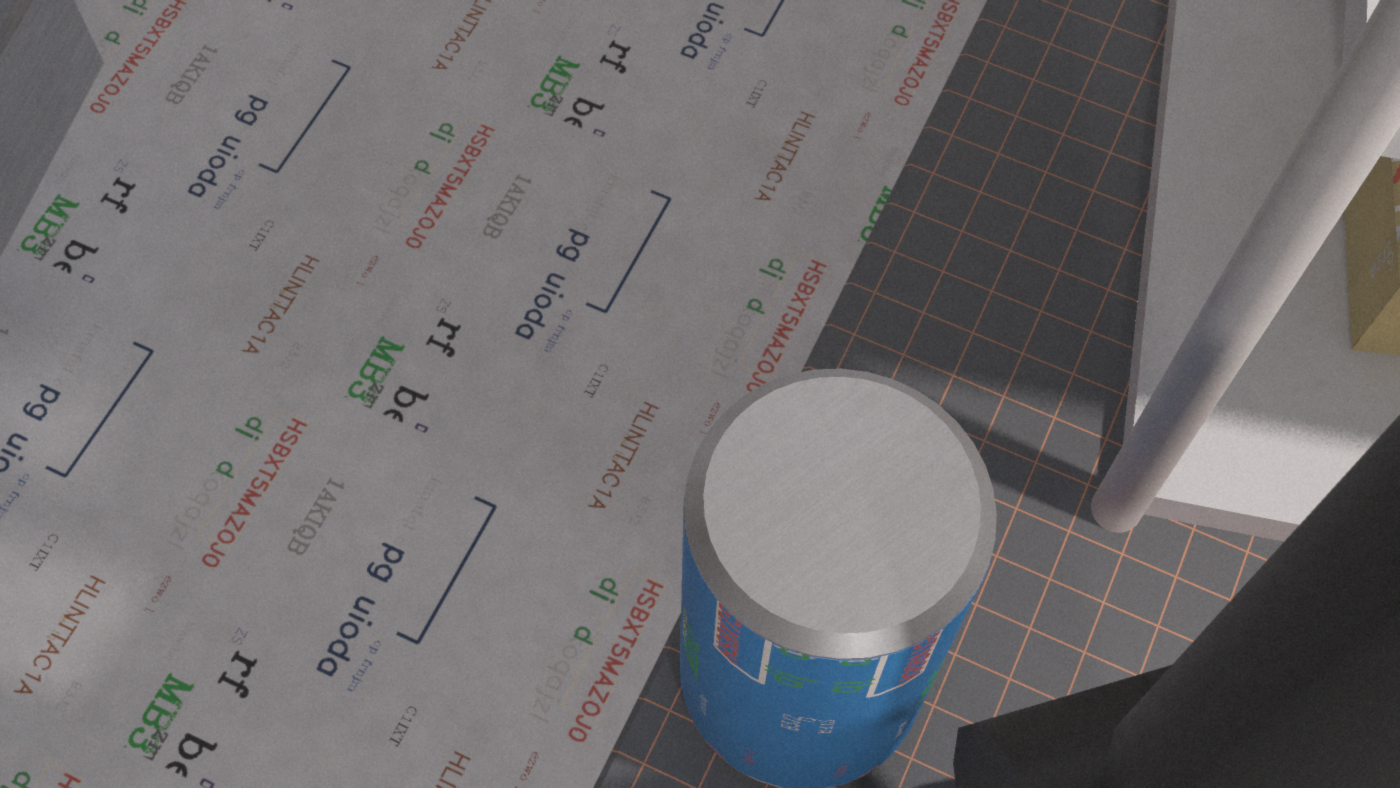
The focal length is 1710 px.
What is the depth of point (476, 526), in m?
1.218
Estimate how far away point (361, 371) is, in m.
1.271
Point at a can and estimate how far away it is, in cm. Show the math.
Position in the image: (826, 572)
Edge pixels: (682, 575), (980, 582)
Size in pixels = √((980 − 682)² + (582 − 575)²) = 298 px
Actual size ≈ 6.3 cm
Depth = focal length × actual size ÷ size in pixels = 1710 × 6.3 ÷ 298 = 36.2 cm
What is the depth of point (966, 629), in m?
0.474
